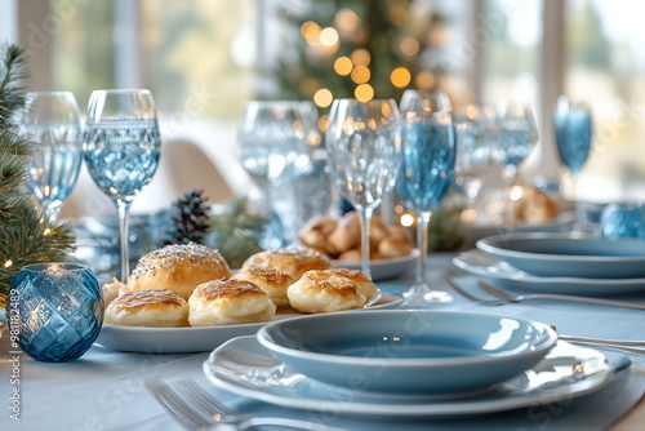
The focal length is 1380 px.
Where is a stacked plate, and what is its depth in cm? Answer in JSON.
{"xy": [405, 364], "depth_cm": 88.9}
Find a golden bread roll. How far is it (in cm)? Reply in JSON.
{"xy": [178, 269], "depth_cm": 118.0}
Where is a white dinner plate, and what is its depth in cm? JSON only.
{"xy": [324, 398], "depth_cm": 92.9}
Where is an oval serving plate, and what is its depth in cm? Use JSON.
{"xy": [196, 334], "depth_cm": 107.0}
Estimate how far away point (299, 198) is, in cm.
178.5
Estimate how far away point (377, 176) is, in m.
1.31
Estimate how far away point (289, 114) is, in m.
1.70
